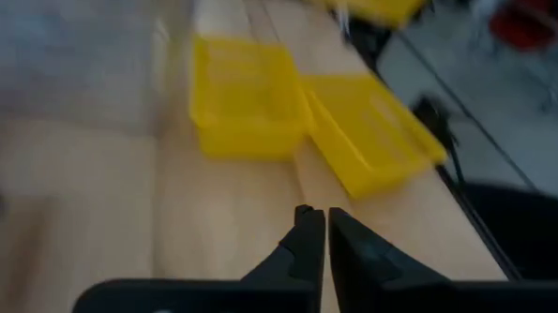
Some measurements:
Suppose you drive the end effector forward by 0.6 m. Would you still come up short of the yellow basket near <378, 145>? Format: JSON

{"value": false}

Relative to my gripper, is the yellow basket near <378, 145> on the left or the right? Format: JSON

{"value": "right"}

